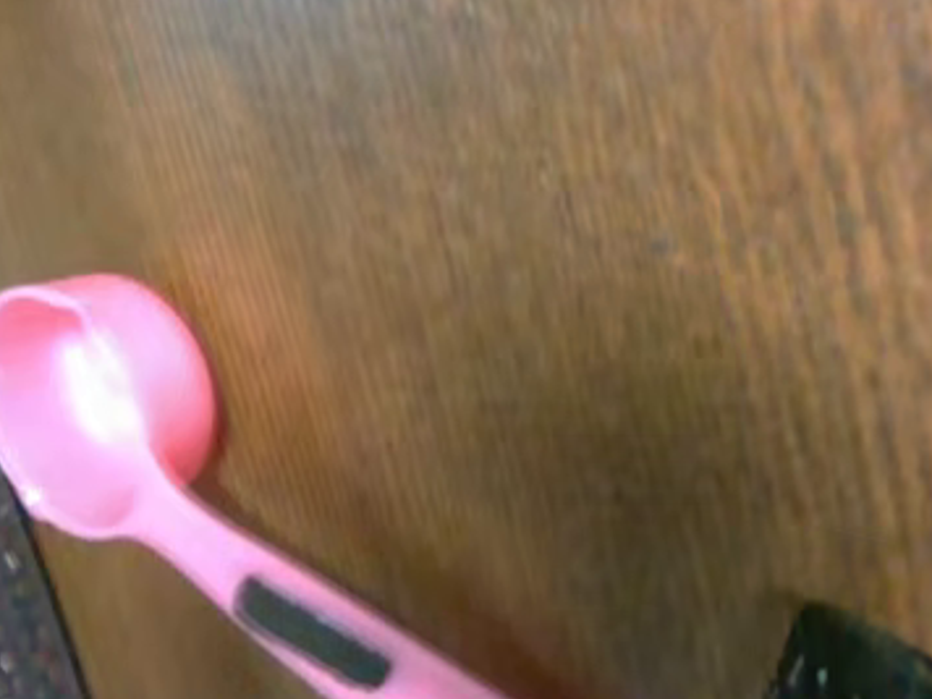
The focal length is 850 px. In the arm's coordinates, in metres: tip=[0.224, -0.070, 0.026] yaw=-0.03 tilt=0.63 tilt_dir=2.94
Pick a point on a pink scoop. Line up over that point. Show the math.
Pink scoop: at (51, 365)
Where the gripper would land: (523, 505)
Offset right in the picture ≈ -0.097 m
Offset up in the picture ≈ 0.002 m
Picture right, in the arm's axes = (cos(yaw), sin(yaw)) = (cos(-0.03), sin(-0.03)) = (1.000, -0.030)
Picture up, in the arm's axes = (-sin(yaw), cos(yaw)) = (0.030, 1.000)
Move = offset right × picture right + offset up × picture up = -0.097 × (1.000, -0.030) + 0.002 × (0.030, 1.000) = (-0.097, 0.005) m
Target = tip + move = (0.224, -0.070) + (-0.097, 0.005) = (0.127, -0.065) m
Distance to move = √((-0.097)² + 0.005²) = 0.097 m
Already lined up (within 0.02 m)? 0.097 ≥ 0.02, so no
